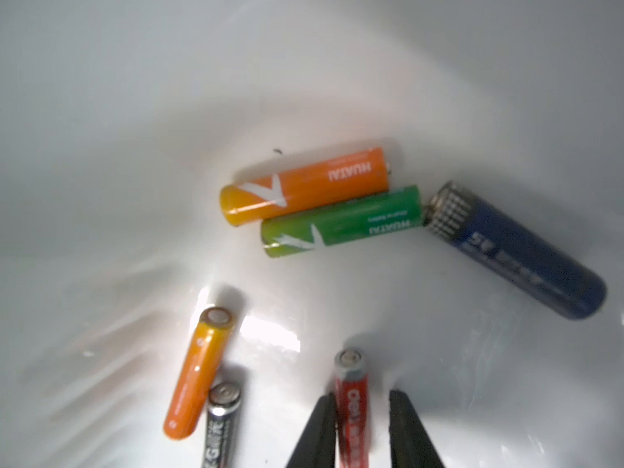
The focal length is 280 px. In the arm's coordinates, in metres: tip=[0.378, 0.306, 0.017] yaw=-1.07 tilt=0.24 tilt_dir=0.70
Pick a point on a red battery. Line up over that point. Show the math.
Red battery: pixel (353, 375)
Going straight down, the gripper lands at: (354, 402)
Offset right in the picture ≈ 0.000 m
Offset up in the picture ≈ 0.016 m
Picture right, in the arm's axes = (cos(yaw), sin(yaw)) = (cos(-1.07), sin(-1.07)) = (0.480, -0.877)
Picture up, in the arm's axes = (-sin(yaw), cos(yaw)) = (0.877, 0.480)
Move = offset right · picture right + offset up · picture up = 0.000 · (0.480, -0.877) + 0.016 · (0.877, 0.480) = (0.014, 0.008) m
Goal = tip + move = (0.378, 0.306) + (0.014, 0.008) = (0.392, 0.314) m
Length of the move = √(0.014² + 0.008²) = 0.016 m
Already lined up (within 0.02 m)? 0.016 < 0.02, so yes
